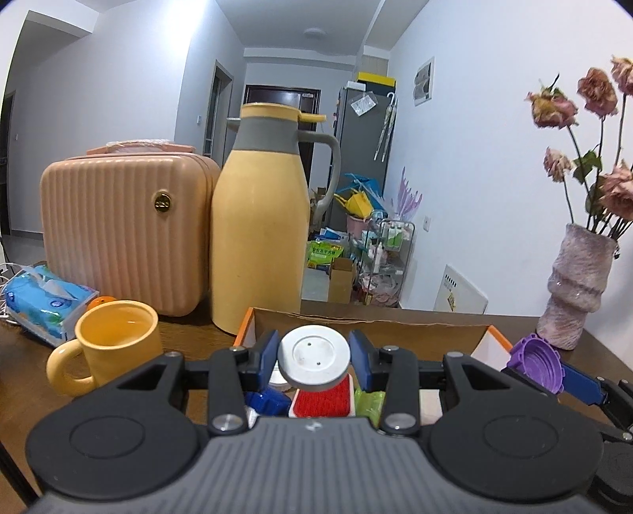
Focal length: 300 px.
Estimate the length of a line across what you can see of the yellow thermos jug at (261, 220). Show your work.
True size ≈ 13.4 cm
Edges: (211, 209), (308, 230)
Size in pixels = √((308 - 211)² + (230 - 209)²) = 99 px
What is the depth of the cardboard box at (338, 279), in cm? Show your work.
True size ≈ 17.1 cm
Edges: (329, 279), (353, 281)
Size in pixels = √((353 - 329)² + (281 - 279)²) = 24 px
Distance from the camera = focal length × true size / size in pixels = 300 × 17.1 / 24 = 213.8 cm
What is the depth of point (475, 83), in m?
1.147
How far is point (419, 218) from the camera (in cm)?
189.8
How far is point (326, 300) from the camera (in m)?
2.257
